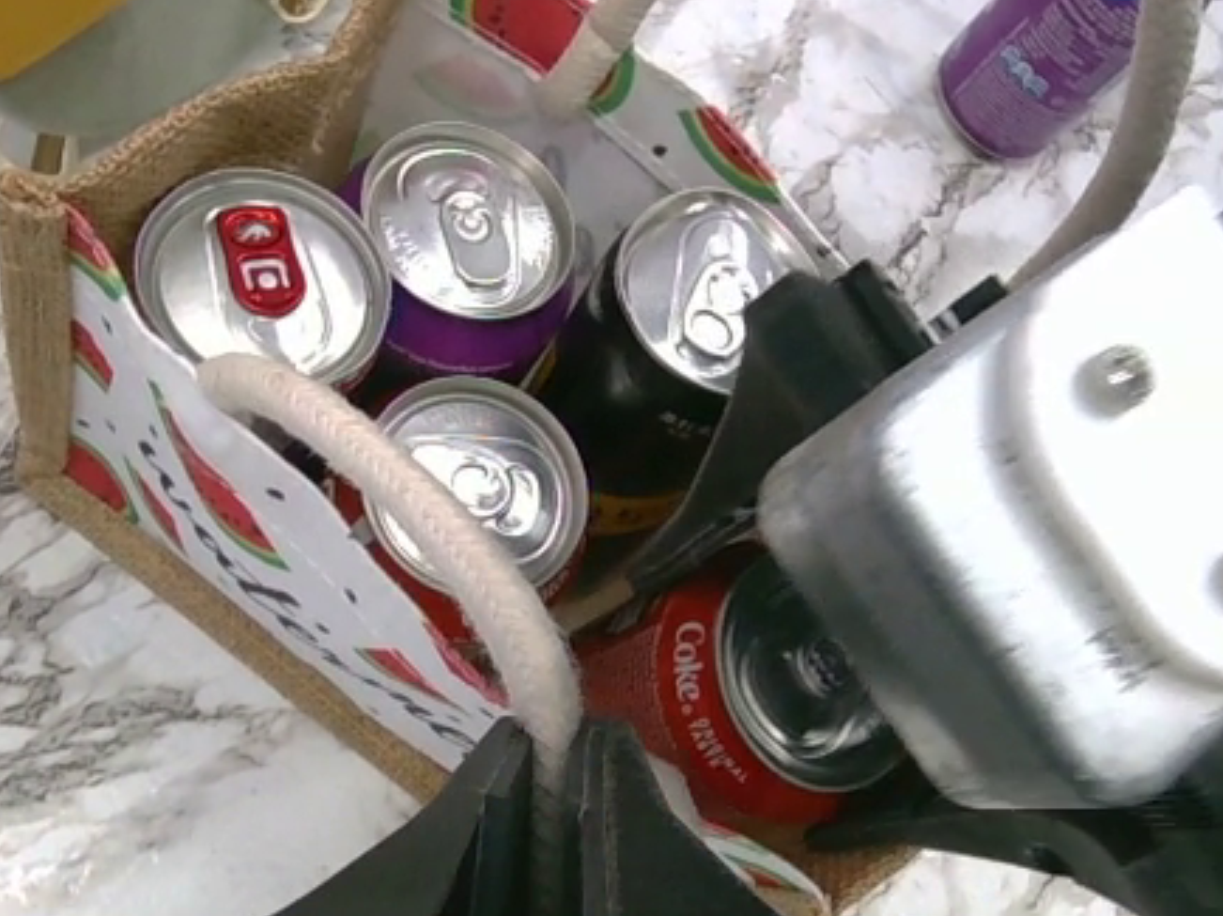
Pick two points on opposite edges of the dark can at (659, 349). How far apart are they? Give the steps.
True span ≈ 7.5 cm
Edge pixels: (590, 469), (748, 199)
Span in pixels = √((748 − 590)² + (469 − 199)²) = 313 px
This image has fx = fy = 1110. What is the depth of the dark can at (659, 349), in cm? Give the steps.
Depth = focal length × true span / span in pixels = 1110 × 7.5 / 313 = 26.6 cm
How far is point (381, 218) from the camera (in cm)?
26.0
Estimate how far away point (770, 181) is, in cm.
27.6
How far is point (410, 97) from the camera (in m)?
0.292
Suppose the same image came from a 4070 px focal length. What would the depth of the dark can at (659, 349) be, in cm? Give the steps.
Depth = focal length × true span / span in pixels = 4070 × 7.5 / 313 = 97.5 cm
